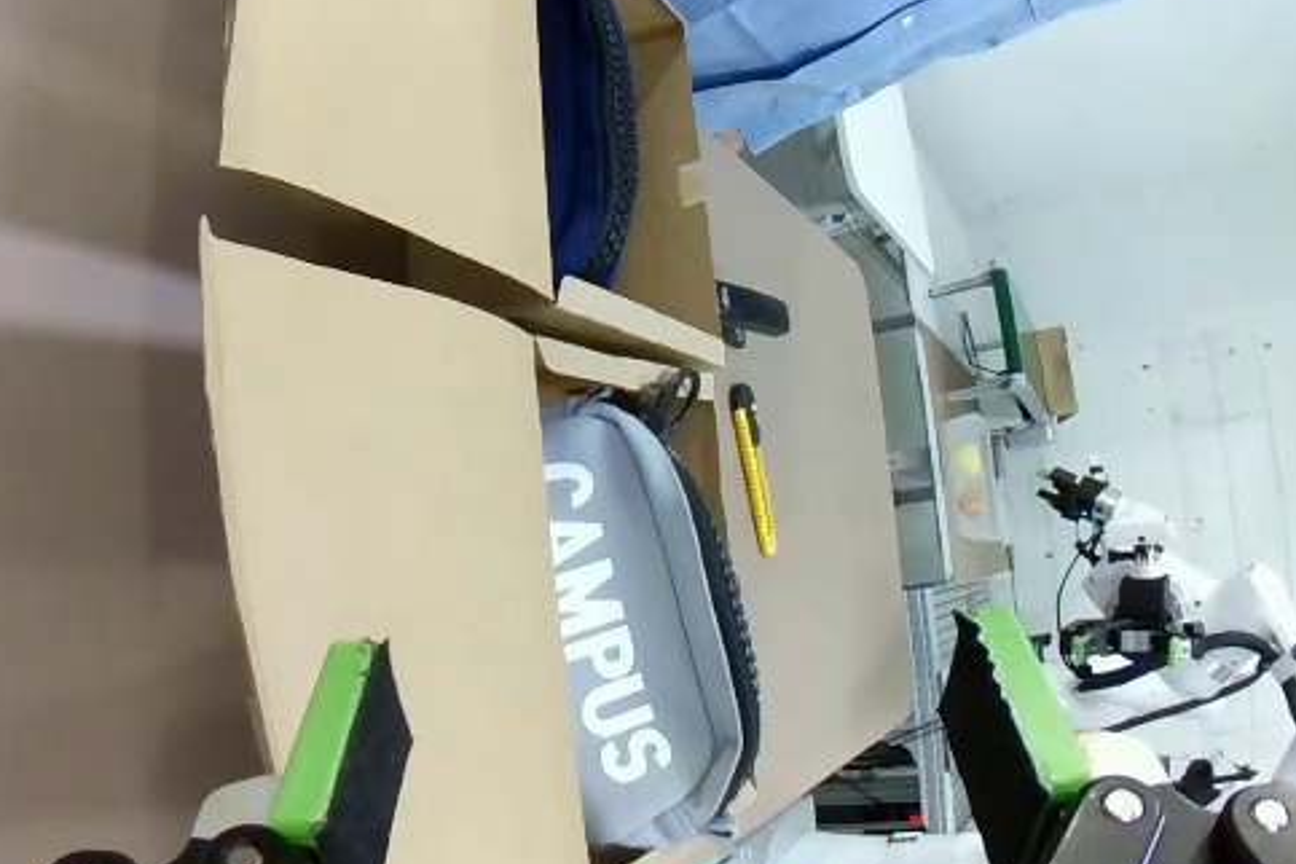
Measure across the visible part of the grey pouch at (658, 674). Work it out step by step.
True span: about 18.5 cm
Endpoints: (623, 409), (681, 837)
Span in pixels = sqrt((681 - 623)^2 + (837 - 409)^2) = 432 px
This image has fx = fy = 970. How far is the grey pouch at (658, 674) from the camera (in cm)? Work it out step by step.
Distance from the camera = focal length * true span / span in pixels = 970 * 18.5 / 432 = 41.5 cm
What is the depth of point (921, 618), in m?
2.063
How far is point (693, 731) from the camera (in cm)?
40.0
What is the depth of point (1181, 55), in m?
2.434
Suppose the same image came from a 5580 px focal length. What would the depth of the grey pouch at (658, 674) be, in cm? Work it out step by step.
Distance from the camera = focal length * true span / span in pixels = 5580 * 18.5 / 432 = 239.0 cm
